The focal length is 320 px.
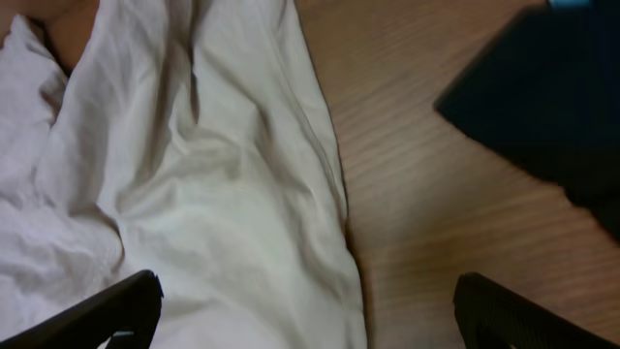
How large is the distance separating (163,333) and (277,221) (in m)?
0.16

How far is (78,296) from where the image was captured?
333mm

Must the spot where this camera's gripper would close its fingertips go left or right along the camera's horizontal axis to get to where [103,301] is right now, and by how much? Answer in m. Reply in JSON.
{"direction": "left", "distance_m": 0.046}

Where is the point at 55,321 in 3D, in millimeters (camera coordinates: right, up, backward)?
(-51, -30, -64)

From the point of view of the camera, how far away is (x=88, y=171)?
0.34 m

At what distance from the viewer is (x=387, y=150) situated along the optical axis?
9.73 inches

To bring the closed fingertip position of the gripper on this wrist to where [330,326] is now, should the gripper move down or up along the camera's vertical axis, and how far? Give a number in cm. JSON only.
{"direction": "down", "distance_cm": 8.7}

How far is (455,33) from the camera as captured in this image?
0.24m

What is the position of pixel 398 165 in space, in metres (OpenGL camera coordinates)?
(0.071, 0.006, -0.244)

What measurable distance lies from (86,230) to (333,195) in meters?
0.27

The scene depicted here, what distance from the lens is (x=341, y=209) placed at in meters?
0.26

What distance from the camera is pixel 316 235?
0.851 ft

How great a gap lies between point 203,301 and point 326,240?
5.17 inches

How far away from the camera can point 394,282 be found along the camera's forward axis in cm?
23.8

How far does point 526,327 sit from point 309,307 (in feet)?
0.69

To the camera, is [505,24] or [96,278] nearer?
[505,24]

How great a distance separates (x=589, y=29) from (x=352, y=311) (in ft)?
0.82

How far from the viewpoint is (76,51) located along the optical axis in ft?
1.19

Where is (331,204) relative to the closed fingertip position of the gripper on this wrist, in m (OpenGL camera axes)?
(0.020, 0.010, -0.163)

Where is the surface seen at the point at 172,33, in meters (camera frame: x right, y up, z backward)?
(-0.137, 0.142, -0.318)

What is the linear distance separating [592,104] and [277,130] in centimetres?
22.1

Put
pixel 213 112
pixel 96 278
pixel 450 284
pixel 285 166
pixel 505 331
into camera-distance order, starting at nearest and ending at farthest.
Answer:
pixel 505 331, pixel 450 284, pixel 285 166, pixel 213 112, pixel 96 278

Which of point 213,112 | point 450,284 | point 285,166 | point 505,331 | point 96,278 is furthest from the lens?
point 96,278

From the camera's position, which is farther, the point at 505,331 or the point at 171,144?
the point at 171,144

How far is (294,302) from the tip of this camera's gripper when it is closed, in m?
0.18

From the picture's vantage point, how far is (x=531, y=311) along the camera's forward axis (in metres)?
0.07

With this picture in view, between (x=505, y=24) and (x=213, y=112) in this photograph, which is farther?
(x=213, y=112)
